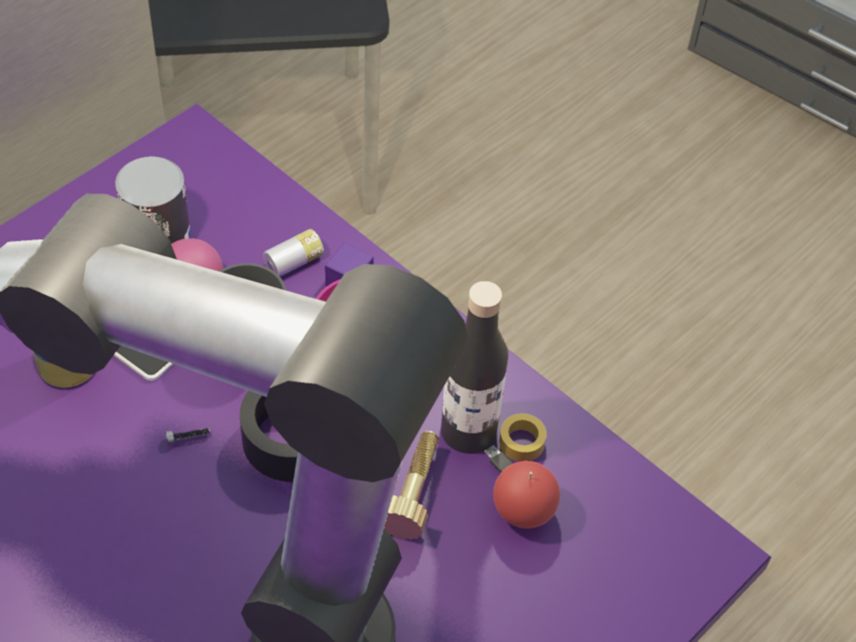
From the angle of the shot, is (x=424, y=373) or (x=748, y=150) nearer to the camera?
(x=424, y=373)

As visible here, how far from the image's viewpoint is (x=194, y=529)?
1.469 meters

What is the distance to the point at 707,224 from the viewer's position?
285.4 centimetres

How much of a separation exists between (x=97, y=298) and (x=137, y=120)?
0.814 metres

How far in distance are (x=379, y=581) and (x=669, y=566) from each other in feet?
1.098

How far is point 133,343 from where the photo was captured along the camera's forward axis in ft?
3.750

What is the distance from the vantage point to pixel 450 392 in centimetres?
147.4

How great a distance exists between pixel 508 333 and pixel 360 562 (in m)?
1.501

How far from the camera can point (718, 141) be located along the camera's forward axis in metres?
2.993

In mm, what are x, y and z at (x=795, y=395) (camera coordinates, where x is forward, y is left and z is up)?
(2613, -654, -133)

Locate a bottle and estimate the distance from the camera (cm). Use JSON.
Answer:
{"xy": [476, 377], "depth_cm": 142.9}

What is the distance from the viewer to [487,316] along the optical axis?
137.7 cm

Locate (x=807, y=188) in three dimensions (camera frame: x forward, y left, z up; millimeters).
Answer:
(2924, -755, 264)

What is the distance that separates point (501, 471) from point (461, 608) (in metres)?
0.160

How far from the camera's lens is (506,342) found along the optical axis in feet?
8.715

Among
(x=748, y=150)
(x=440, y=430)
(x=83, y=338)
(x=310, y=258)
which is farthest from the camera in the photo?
(x=748, y=150)

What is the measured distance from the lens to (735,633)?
2.325 m

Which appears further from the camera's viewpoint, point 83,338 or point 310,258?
point 310,258
